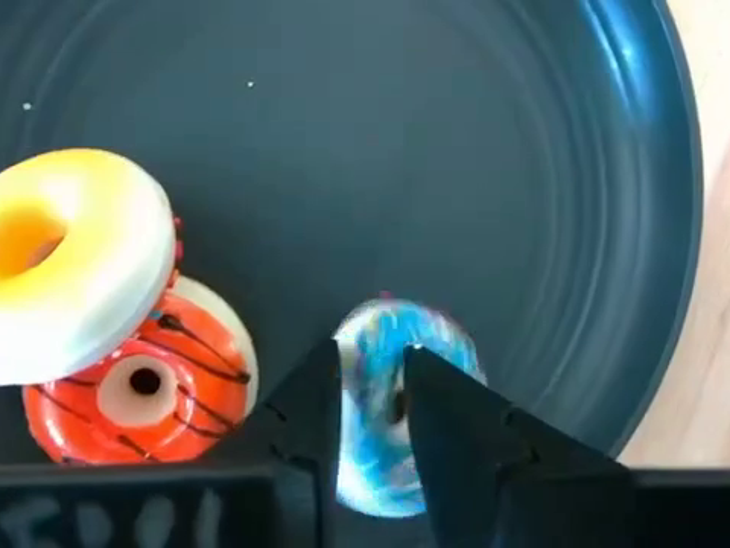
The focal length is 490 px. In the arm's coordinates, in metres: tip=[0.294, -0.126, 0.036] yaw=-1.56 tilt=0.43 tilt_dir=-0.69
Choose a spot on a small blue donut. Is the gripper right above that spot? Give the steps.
Small blue donut: pixel (394, 399)
Where the gripper would land: (379, 364)
Offset right in the image ≈ 0.002 m
Offset up in the image ≈ -0.007 m
Image right, in the arm's axes = (cos(yaw), sin(yaw)) = (cos(-1.56), sin(-1.56)) = (0.011, -1.000)
Image up, in the arm's axes = (-sin(yaw), cos(yaw)) = (1.000, 0.011)
Move = offset right × image right + offset up × image up = 0.002 × (0.011, -1.000) + (-0.007) × (1.000, 0.011) = (-0.007, -0.002) m
Target = tip + move = (0.294, -0.126) + (-0.007, -0.002) = (0.287, -0.128) m
Length of the move = √((-0.007)² + (-0.002)²) = 0.007 m
Lined up (within 0.02 m)? 0.007 < 0.02, so yes
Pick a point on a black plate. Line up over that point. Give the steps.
Black plate: pixel (498, 183)
Where the gripper would land: (379, 364)
Offset right in the image ≈ 0.061 m
Offset up in the image ≈ 0.050 m
Image right, in the arm's axes = (cos(yaw), sin(yaw)) = (cos(-1.56), sin(-1.56)) = (0.011, -1.000)
Image up, in the arm's axes = (-sin(yaw), cos(yaw)) = (1.000, 0.011)
Move = offset right × image right + offset up × image up = 0.061 × (0.011, -1.000) + 0.050 × (1.000, 0.011) = (0.051, -0.060) m
Target = tip + move = (0.294, -0.126) + (0.051, -0.060) = (0.345, -0.186) m
Length of the move = √(0.051² + (-0.060)²) = 0.079 m
Lined up before the move (within 0.02 m)? 0.079 ≥ 0.02, so no
